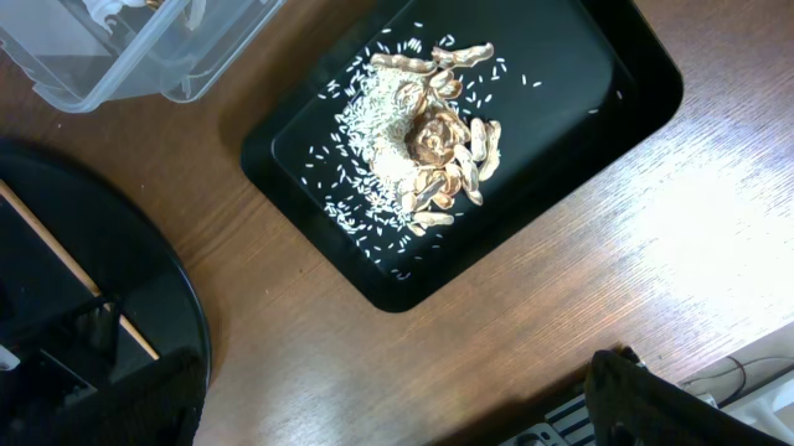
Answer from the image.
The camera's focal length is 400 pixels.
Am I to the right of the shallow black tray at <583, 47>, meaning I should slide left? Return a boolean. false
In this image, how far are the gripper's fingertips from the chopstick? 43.5 centimetres
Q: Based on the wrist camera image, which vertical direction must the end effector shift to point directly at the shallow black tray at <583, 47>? up
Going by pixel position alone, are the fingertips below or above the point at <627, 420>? above
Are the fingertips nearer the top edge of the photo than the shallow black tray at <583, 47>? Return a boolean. false
